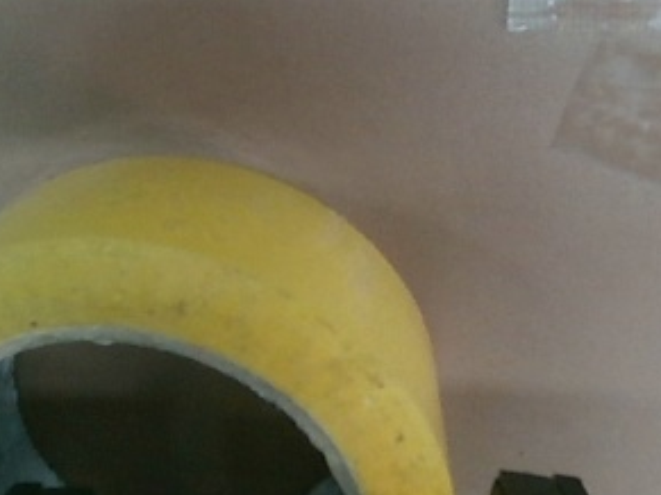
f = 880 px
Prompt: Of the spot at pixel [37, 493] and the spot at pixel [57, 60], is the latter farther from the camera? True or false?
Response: true

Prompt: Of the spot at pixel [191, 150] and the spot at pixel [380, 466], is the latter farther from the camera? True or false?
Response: false

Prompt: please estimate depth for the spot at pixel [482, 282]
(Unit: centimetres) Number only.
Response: 18.5

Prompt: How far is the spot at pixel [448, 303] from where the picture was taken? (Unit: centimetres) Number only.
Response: 18.7

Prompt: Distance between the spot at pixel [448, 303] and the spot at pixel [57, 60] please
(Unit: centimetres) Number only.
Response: 9.3

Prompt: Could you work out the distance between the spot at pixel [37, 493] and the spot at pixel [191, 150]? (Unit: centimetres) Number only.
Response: 7.1

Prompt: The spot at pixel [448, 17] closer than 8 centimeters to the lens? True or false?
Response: false

